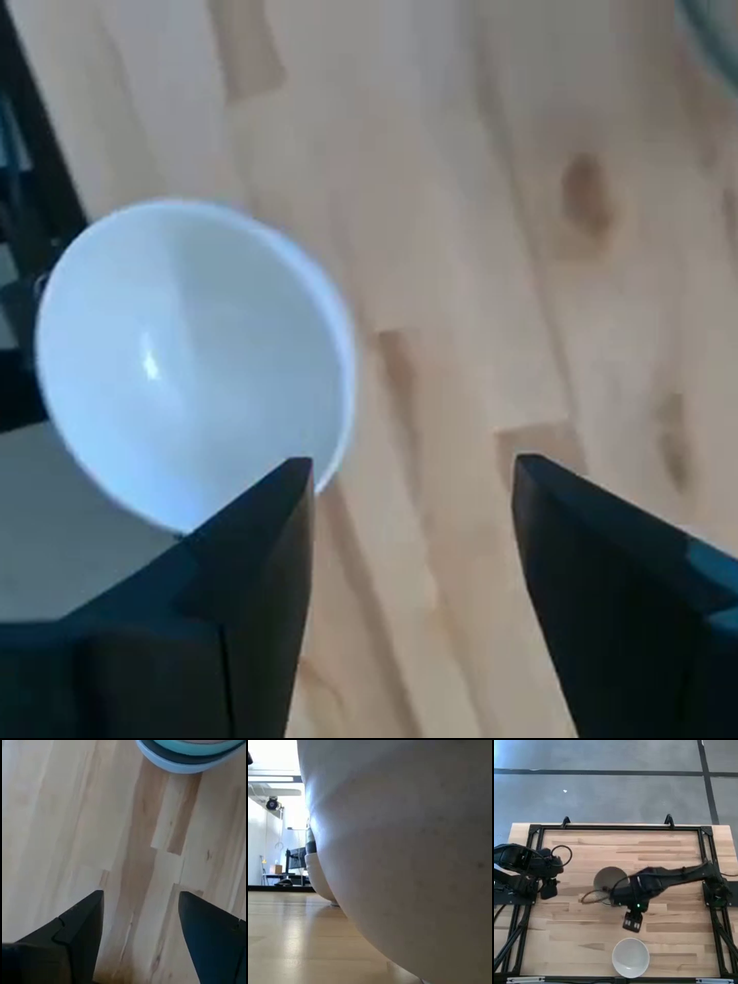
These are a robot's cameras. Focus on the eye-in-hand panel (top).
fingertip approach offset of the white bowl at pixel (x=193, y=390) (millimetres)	223
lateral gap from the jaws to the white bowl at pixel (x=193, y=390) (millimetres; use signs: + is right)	-96
